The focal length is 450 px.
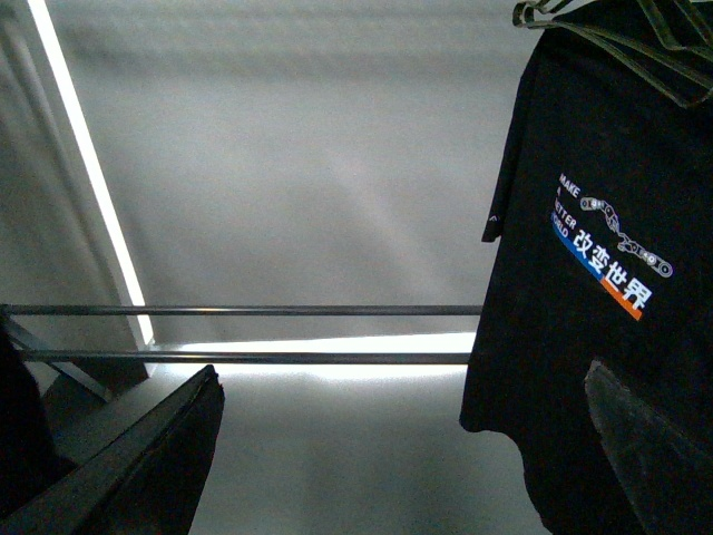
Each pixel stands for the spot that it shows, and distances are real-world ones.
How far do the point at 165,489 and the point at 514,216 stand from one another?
0.703 meters

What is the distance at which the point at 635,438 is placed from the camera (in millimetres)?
84

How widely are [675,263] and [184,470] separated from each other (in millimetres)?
508

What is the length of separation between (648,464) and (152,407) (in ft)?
0.296

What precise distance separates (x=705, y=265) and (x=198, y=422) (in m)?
0.481

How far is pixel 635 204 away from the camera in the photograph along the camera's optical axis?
48.9cm

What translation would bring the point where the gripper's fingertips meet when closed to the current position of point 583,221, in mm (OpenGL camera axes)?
(291, 91, -482)

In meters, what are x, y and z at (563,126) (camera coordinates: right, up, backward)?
(0.278, 0.197, -0.593)

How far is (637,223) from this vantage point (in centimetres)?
48.9

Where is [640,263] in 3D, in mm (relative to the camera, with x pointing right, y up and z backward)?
(317, 10, -492)

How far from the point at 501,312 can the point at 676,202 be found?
37.7 cm

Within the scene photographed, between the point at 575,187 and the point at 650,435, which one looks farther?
the point at 575,187

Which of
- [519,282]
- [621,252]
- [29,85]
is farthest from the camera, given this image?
[29,85]

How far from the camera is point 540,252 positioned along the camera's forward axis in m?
0.692

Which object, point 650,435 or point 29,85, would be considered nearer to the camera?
point 650,435

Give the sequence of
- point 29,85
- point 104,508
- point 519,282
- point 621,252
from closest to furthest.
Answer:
point 104,508
point 621,252
point 519,282
point 29,85

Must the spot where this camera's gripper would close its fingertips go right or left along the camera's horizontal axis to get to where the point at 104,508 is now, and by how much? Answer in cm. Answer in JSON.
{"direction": "left", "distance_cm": 4.5}

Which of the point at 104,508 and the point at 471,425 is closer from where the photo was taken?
the point at 104,508

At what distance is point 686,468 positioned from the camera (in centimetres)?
7.3

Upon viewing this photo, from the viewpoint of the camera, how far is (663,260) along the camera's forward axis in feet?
1.508

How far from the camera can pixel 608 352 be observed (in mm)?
556

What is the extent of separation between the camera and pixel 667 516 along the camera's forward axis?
78 millimetres

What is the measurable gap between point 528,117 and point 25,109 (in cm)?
132.9

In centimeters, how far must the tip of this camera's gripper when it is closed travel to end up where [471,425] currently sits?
88.0

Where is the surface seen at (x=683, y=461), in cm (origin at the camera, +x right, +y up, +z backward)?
(5.5, -3.2, -7.4)

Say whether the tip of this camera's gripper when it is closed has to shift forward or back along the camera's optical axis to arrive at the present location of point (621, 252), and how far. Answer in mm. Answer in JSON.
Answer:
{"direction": "forward", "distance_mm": 419}

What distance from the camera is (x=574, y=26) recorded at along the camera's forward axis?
48.1 centimetres
